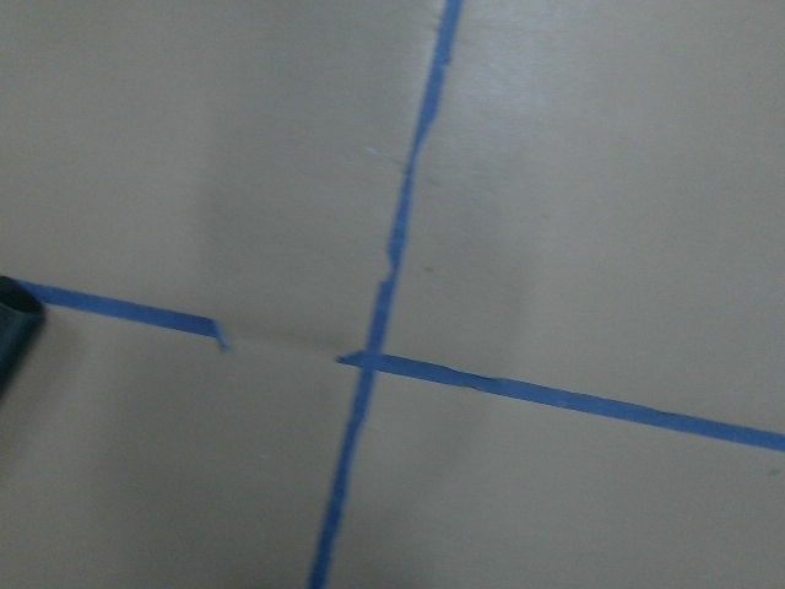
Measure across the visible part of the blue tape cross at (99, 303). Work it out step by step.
True size: about 12.1 cm
Edges: (16, 281), (223, 336)
Size in pixels = sqrt((223 - 16)^2 + (336 - 281)^2) = 214 px
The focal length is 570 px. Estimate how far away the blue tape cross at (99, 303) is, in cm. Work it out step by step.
Depth = focal length * true size / size in pixels = 570 * 12.1 / 214 = 32.2 cm
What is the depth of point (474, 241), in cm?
32.9
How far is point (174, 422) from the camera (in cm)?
31.8
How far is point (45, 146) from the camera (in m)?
0.322
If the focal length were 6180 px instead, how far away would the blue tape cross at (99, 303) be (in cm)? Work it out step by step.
Depth = focal length * true size / size in pixels = 6180 * 12.1 / 214 = 349.4 cm
